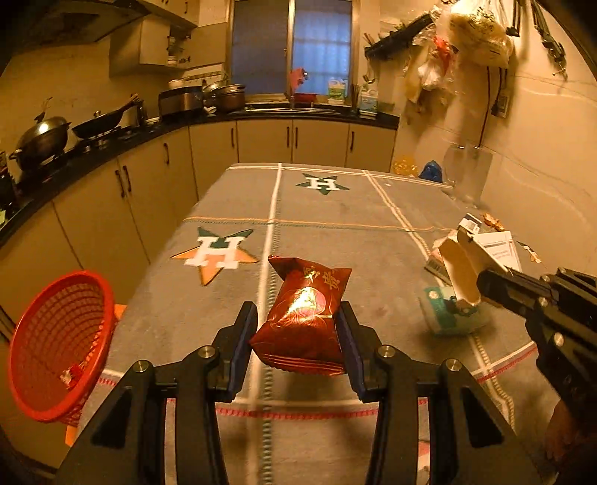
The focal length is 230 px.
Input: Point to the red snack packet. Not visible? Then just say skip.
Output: (x=304, y=321)
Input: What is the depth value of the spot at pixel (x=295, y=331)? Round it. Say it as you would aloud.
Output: nine centimetres
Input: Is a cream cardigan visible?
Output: no
